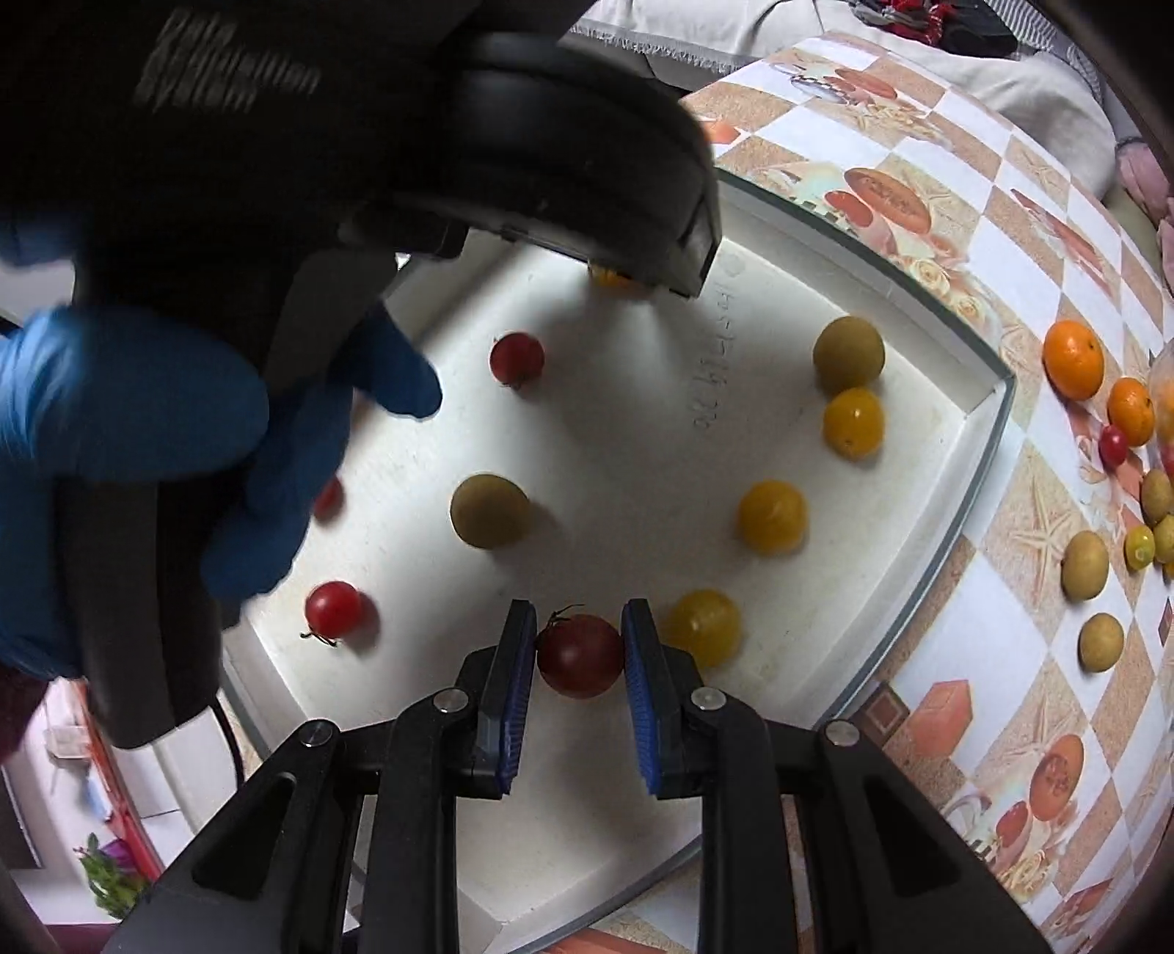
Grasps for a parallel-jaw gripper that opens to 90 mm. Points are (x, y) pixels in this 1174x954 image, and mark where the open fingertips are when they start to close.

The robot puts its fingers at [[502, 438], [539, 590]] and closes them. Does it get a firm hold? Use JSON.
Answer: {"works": true}

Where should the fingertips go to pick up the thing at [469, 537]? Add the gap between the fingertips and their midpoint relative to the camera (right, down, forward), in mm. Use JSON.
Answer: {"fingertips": [[473, 579], [528, 457]], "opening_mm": 46, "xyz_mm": [-26, 6, 152]}

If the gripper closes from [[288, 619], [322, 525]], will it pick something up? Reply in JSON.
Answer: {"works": false, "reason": "misses"}

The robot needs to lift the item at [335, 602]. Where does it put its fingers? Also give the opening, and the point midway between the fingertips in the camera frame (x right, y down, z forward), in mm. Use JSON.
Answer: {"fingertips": [[343, 554], [349, 668]], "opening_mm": 46, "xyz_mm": [-92, 44, 159]}

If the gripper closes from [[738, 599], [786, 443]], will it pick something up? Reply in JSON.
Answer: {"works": true}

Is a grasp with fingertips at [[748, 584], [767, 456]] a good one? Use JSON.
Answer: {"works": true}

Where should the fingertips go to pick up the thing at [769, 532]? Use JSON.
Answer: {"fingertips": [[726, 465], [808, 576]]}

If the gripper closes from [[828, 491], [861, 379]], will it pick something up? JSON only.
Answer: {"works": false, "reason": "finger_hits_object"}

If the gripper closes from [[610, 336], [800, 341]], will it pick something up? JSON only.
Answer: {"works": false, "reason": "finger_hits_object"}

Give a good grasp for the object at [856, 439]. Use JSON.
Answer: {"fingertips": [[786, 396], [900, 398]]}

